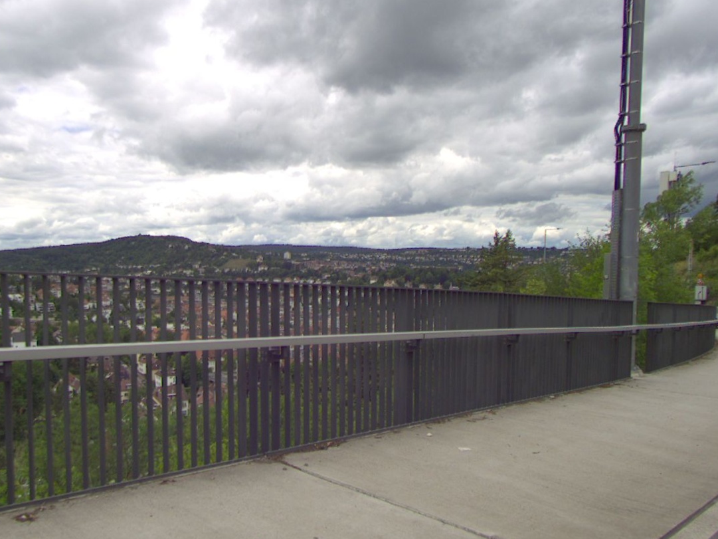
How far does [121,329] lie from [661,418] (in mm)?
6350

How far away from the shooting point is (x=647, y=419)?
7.72m

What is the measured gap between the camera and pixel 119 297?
3929 mm

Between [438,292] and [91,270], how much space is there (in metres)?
4.09

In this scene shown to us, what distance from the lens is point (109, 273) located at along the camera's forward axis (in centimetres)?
395

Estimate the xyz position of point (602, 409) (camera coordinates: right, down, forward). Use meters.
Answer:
(2.78, 1.58, 8.21)

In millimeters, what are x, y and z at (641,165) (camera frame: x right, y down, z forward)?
(4821, -1722, 12602)

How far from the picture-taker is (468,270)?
7916 cm

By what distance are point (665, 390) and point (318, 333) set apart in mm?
7015

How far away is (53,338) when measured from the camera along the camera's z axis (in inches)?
139

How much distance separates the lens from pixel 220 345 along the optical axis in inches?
173

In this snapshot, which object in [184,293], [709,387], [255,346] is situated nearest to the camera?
[184,293]

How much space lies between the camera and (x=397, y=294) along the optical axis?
20.6ft

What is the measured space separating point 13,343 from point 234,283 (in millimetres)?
1686

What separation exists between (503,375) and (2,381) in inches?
236

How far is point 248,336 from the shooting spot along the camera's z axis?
468cm

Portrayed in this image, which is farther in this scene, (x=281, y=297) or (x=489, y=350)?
(x=489, y=350)

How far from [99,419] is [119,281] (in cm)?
3628

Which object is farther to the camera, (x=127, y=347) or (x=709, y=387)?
(x=709, y=387)

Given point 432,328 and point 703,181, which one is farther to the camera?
point 703,181

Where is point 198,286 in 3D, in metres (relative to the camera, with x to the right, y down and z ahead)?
(-1.10, 0.11, 4.40)

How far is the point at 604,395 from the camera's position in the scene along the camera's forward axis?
9.51 metres

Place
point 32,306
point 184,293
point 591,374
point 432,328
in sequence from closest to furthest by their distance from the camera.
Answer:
point 32,306 → point 184,293 → point 432,328 → point 591,374
